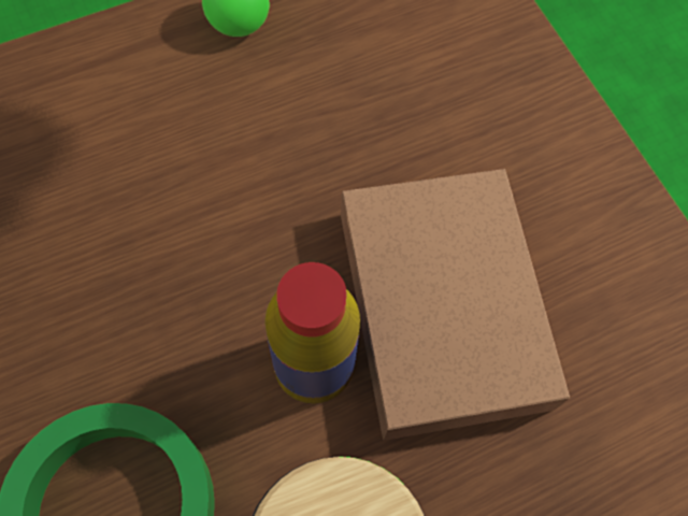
- Which is closer to where the photo was taken from, the box located at x=449, y=304 or the surface at x=541, y=56?
= box located at x=449, y=304
- Which is nearer to us in this shot, the bottle located at x=313, y=332 or the surface at x=398, y=343?
= bottle located at x=313, y=332
- What's the straight distance from the surface at x=398, y=343 over to the box located at x=449, y=304? (Unit: meters) Digits only.
= 0.036
- Can you tell if the surface at x=464, y=226 is more than 0.7 m away from the camera? Write 1 for yes and 0 for no.
= 0
- Is it the surface at x=137, y=213 or the surface at x=622, y=81 that's farther from the camera?
= surface at x=622, y=81
- What's the depth to the surface at x=619, y=118? (Unit: meters) Digits only.
= 1.566
